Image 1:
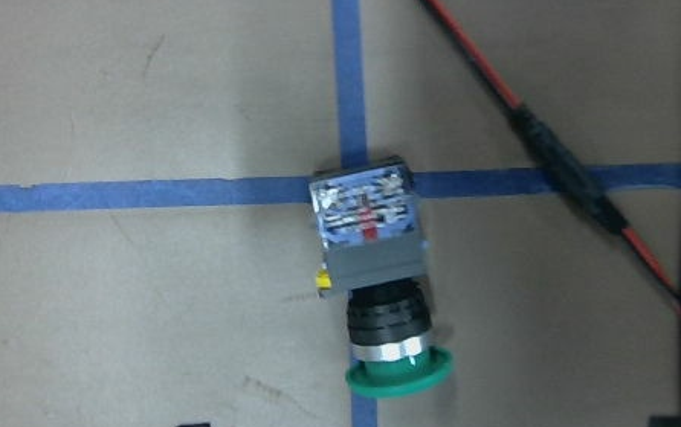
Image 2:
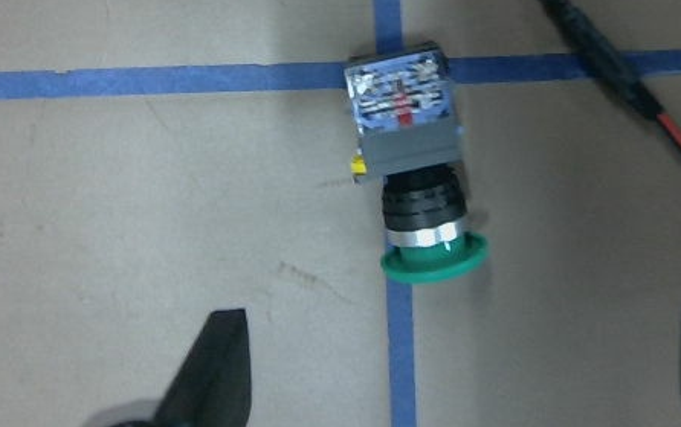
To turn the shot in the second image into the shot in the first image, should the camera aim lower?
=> No
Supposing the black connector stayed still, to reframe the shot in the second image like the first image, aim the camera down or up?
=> Up
